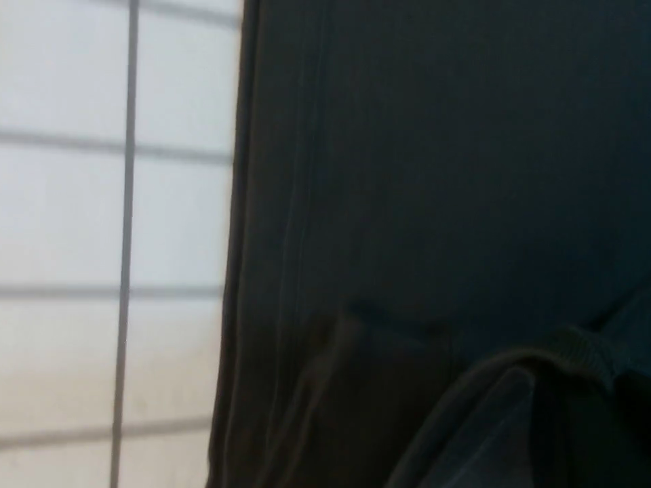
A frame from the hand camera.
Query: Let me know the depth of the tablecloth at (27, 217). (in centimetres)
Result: 16.7cm
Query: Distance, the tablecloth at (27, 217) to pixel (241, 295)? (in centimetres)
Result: 6.3cm
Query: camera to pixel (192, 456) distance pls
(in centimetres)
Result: 19.1cm
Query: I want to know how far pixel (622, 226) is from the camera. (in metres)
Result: 0.258m
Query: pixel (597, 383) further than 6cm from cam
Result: yes
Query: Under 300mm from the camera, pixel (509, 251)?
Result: yes
